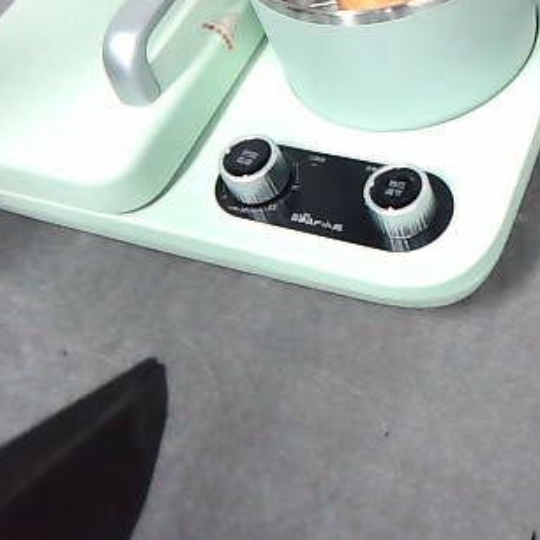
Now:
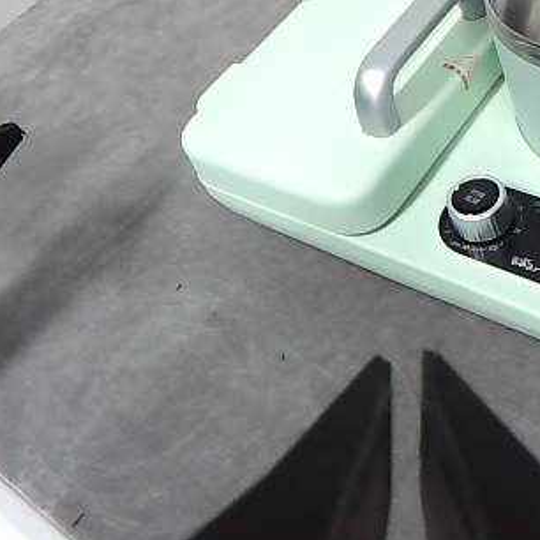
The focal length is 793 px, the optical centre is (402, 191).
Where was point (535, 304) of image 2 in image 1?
[320, 258]
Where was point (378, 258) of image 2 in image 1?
[155, 234]
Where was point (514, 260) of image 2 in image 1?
[294, 216]
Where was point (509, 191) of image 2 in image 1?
[282, 148]
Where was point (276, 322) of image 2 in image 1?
[53, 317]
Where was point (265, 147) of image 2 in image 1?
[13, 130]
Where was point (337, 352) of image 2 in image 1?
[125, 337]
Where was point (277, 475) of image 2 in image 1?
on the gripper
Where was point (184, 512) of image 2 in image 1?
out of view
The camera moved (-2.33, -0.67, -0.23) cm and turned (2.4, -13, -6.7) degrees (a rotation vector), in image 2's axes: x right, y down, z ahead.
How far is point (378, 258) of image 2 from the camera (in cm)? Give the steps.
Match in image 1: (155, 234)
Lens distortion: small
Corrected for the turn = (155, 234) rotated by (-2.4, 13, 6.7) degrees = (337, 247)
Shift in x = 337 - 378 = -41 px
Pixels from centre = 337 - 402 = -65 px
Depth = (focal length · move right - pixels from centre · move ahead) / shift = (793 · (-2.33) - (-65) · (-0.23)) / (-41) = (-1847.69 - 14.95) / (-41) = -1862.64 / (-41) = 45.4 cm
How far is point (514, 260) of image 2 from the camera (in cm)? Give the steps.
Match in image 1: (294, 216)
Lens distortion: small
Corrected for the turn = (294, 216) rotated by (-2.4, 13, 6.7) degrees = (470, 247)
Shift in x = 470 - 514 = -44 px
Pixels from centre = 470 - 402 = 68 px
Depth = (focal length · move right - pixels from centre · move ahead) / shift = (793 · (-2.33) - 68 · (-0.23)) / (-44) = (-1847.69 - (-15.64)) / (-44) = -1832.05 / (-44) = 41.6 cm
